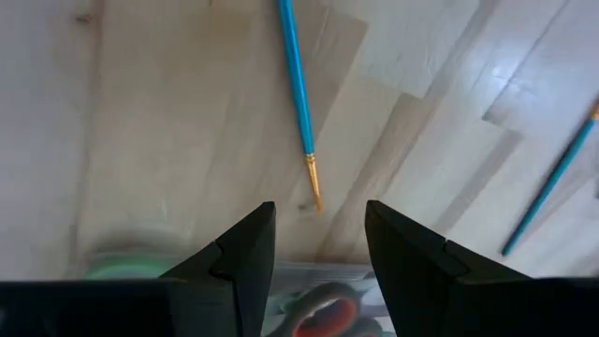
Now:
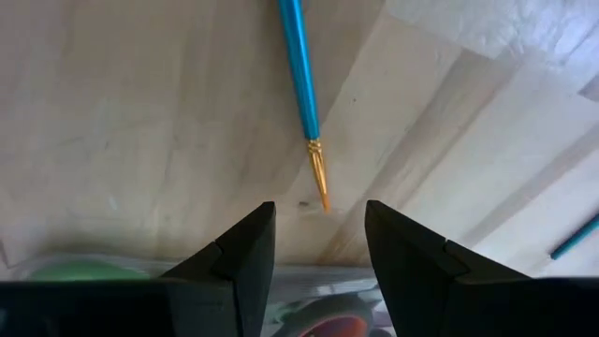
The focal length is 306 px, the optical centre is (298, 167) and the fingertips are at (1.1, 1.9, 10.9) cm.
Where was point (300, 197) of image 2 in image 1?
[299, 202]
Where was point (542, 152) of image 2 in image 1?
[469, 162]
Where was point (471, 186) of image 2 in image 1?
[423, 191]
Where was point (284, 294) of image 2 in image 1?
[286, 285]
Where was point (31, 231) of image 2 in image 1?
[98, 231]
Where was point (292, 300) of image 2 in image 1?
[294, 291]
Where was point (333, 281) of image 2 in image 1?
[328, 275]
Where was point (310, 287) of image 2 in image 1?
[309, 281]
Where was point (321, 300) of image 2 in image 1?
[317, 289]
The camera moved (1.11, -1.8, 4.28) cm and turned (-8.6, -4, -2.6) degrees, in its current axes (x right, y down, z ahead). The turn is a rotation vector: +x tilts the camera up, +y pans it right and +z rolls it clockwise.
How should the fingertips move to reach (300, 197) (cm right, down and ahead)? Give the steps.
Same point in image 1: (299, 202)
Lens distortion: small
With the camera's turn undone = (299, 202) rotated by (8.6, 4, 2.6) degrees = (320, 156)
Disparity in y = 156 − 197 = -41 px
Pixels from centre = 156 − 167 = -11 px
Depth = (focal length × move down − pixels from centre × move ahead) / disparity = (306 × (-1.8) − (-11) × 4.28) / (-41) = (-550.8 − (-47.08)) / (-41) = -503.72 / (-41) = 12.3 cm
Right of the camera = (x − centre x) × depth / focal length = (300 − 298) × 12.3 / 306 = 0.1 cm
Down from the camera = (y − centre y) × depth / focal length = (197 − 167) × 12.3 / 306 = 1.2 cm
From the fingertips = (right, down, depth) − fingertips = (0.1, 1.2, 12.3) − (1.1, 1.9, 10.9) = (-1.0, -0.7, 1.4) cm
Between the fingers? no
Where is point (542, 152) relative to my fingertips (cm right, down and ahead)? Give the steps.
Same point in image 1: (469, 162)
Lens distortion: small
With the camera's turn undone = (469, 162) rotated by (8.6, 4, 2.6) degrees = (502, 123)
Disparity in x = 502 − 542 = -40 px
Pixels from centre = 502 − 298 = 204 px
Depth = (focal length × move right − pixels from centre × move ahead) / disparity = (306 × 1.11 − 204 × 4.28) / (-40) = (339.66 − 873.12) / (-40) = -533.46 / (-40) = 13.3 cm
Right of the camera ≈ 10.8 cm
Down from the camera ≈ -0.7 cm
From the fingertips = (right, down, depth) − fingertips = (10.8, -0.7, 13.3) − (1.1, 1.9, 10.9) = (9.7, -2.6, 2.4) cm
Between the fingers? no
